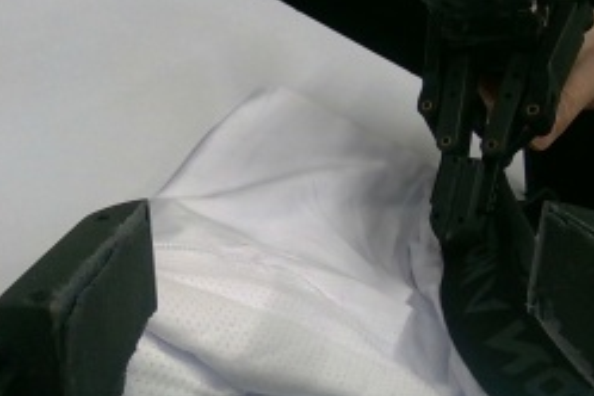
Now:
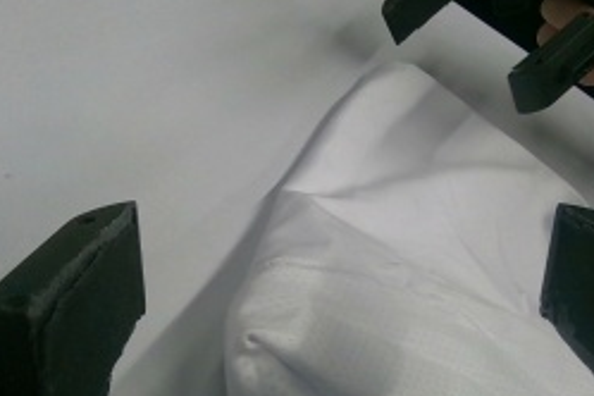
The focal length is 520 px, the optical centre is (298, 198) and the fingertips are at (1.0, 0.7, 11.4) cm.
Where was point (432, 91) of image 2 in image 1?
[304, 110]
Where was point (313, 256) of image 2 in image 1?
[164, 239]
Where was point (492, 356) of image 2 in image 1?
[324, 307]
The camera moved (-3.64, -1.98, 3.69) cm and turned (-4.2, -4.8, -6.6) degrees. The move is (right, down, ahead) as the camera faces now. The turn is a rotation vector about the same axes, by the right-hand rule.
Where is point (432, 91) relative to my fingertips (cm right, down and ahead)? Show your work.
Match in image 1: (304, 110)
Lens distortion: small
Corrected for the turn = (304, 110) rotated by (4.2, 4.8, 6.6) degrees = (361, 74)
Disparity in x = 361 - 432 = -71 px
Pixels from centre = 361 - 298 = 63 px
Depth = (focal length * move right - pixels from centre * move ahead) / disparity = (520 * (-3.64) - 63 * 3.69) / (-71) = (-1892.8 - 232.47) / (-71) = -2125.27 / (-71) = 29.9 cm
Right of the camera = (x - centre x) * depth / focal length = (432 - 298) * 29.9 / 520 = 7.7 cm
Down from the camera = (y - centre y) * depth / focal length = (91 - 198) * 29.9 / 520 = -6.2 cm
From the fingertips = (right, down, depth) - fingertips = (7.7, -6.2, 29.9) - (1.0, 0.7, 11.4) = (6.7, -6.9, 18.5) cm
Is that point where the fingertips would close? no
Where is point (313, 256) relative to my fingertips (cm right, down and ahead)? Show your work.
Match in image 1: (164, 239)
Lens distortion: small
Corrected for the turn = (164, 239) rotated by (4.2, 4.8, 6.6) degrees = (208, 188)
Disparity in x = 208 - 313 = -105 px
Pixels from centre = 208 - 298 = -90 px
Depth = (focal length * move right - pixels from centre * move ahead) / disparity = (520 * (-3.64) - (-90) * 3.69) / (-105) = (-1892.8 - (-332.1)) / (-105) = -1560.7 / (-105) = 14.9 cm
Right of the camera = (x - centre x) * depth / focal length = (313 - 298) * 14.9 / 520 = 0.4 cm
Down from the camera = (y - centre y) * depth / focal length = (256 - 198) * 14.9 / 520 = 1.7 cm
From the fingertips = (right, down, depth) - fingertips = (0.4, 1.7, 14.9) - (1.0, 0.7, 11.4) = (-0.6, 1.0, 3.5) cm
Is that point where the fingertips would close? no
